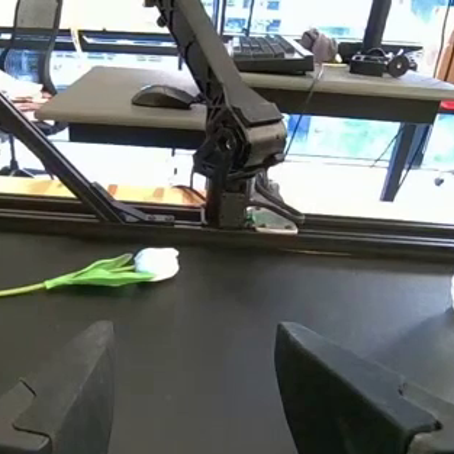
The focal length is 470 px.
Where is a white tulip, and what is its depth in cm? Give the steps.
Position in the image: (155, 260)
Opposite edges: (135, 264), (179, 264)
Size in the image = 179 - 135 = 44 px
Physical size: about 4.7 cm
Depth = focal length * physical size / size in the image = 470 * 4.7 / 44 = 50.2 cm
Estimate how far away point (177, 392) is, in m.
0.36
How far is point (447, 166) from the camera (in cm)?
335.3
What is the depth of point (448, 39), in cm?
193.7
